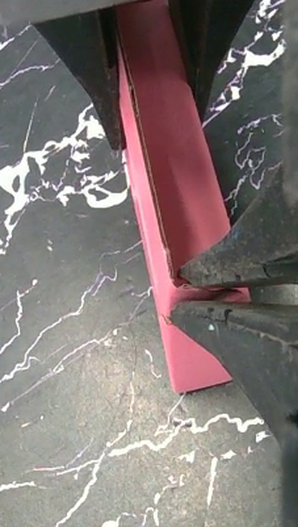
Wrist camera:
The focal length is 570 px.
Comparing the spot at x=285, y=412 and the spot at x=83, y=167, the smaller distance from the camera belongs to the spot at x=285, y=412.
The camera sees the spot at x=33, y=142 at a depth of 30 cm.
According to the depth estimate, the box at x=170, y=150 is 18 cm from the camera.
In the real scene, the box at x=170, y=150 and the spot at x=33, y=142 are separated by 14 cm, point to point.
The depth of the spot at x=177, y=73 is 19 cm.
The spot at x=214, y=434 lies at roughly 22 cm from the camera.
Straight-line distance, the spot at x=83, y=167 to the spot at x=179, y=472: 15 cm.
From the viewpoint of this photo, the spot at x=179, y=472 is 22 cm away.
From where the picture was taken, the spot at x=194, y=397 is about 23 cm away.
